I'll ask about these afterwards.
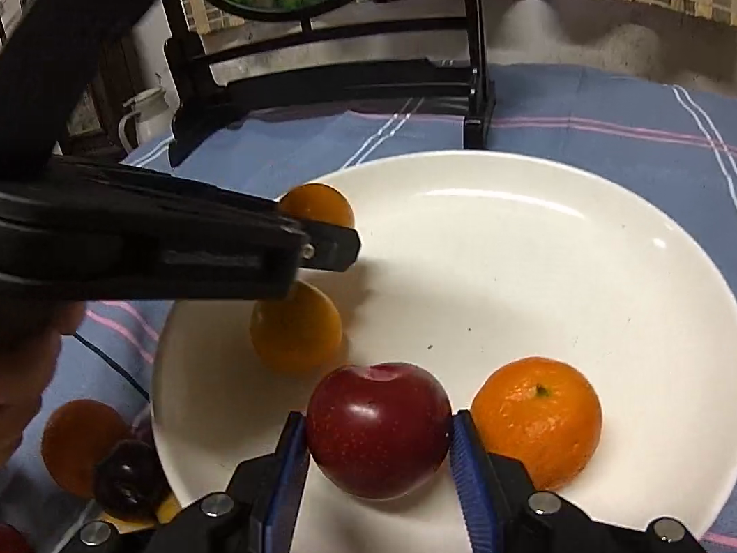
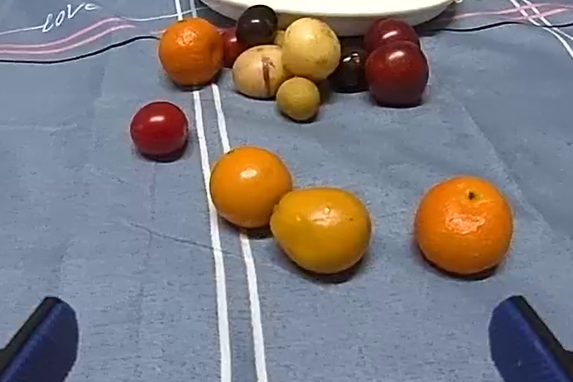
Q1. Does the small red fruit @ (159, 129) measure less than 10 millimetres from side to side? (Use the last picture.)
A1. no

